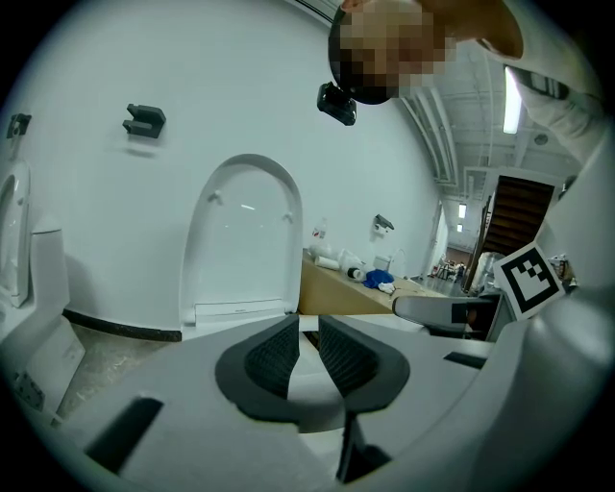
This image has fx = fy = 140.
viewer distance to the spot at 300,293: 57.0 cm
spatial distance the spot at 288,229 to the spot at 339,294: 29.2 cm
the spot at 410,250 / the spot at 396,146 distance: 156.6 cm
the spot at 403,254 depth from viewpoint: 110.8 cm
